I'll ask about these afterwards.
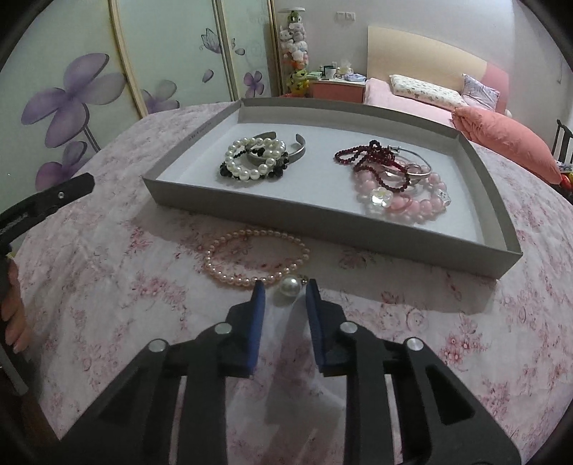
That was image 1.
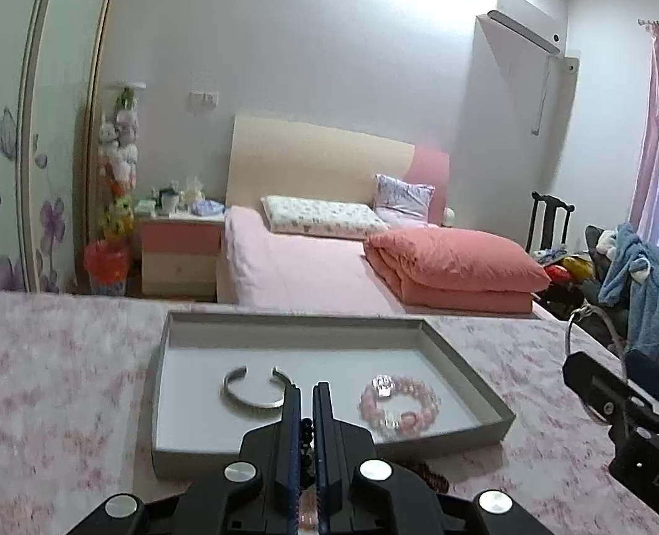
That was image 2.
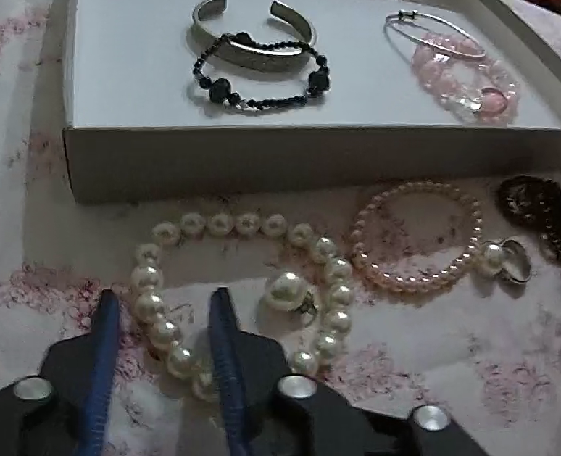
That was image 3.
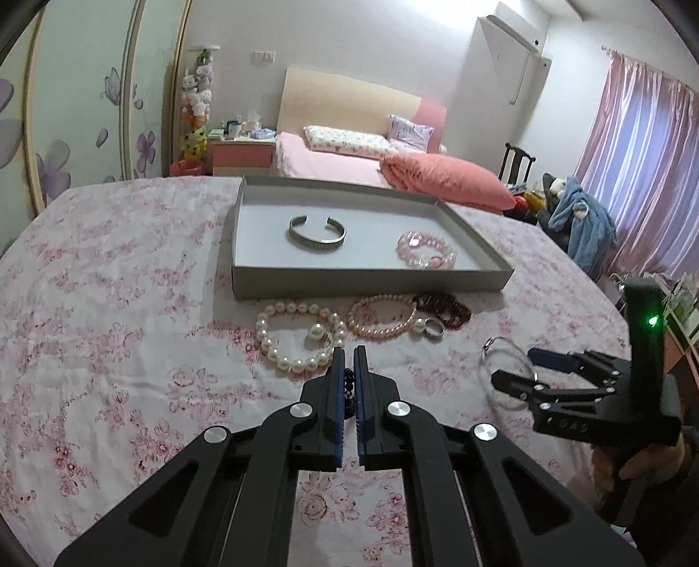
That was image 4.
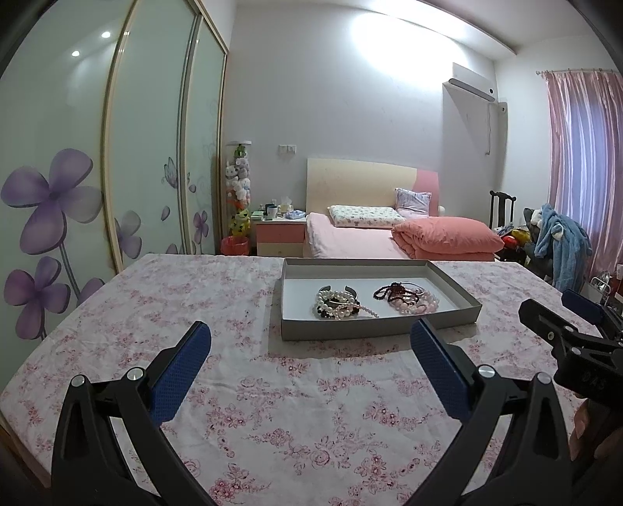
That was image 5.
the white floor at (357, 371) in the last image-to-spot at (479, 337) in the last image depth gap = 4.0 centimetres.
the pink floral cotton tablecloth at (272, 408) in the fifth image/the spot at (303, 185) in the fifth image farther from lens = The spot at (303, 185) in the fifth image.
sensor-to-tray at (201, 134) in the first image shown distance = 23.4 centimetres.
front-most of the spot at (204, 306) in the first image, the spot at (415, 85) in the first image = The spot at (204, 306) in the first image.
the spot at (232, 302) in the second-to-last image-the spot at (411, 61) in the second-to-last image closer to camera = The spot at (232, 302) in the second-to-last image.
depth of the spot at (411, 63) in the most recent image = 191.0 centimetres.
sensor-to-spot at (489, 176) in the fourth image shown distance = 135.9 centimetres.
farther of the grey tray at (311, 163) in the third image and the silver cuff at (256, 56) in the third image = The silver cuff.
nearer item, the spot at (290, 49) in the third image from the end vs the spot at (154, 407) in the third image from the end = The spot at (154, 407) in the third image from the end.
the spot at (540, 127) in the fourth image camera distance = 215.8 centimetres.
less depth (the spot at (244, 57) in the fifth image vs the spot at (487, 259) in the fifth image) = The spot at (487, 259) in the fifth image.
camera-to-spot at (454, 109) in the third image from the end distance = 23.1 centimetres.
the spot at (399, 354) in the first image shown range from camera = 6.4 centimetres.
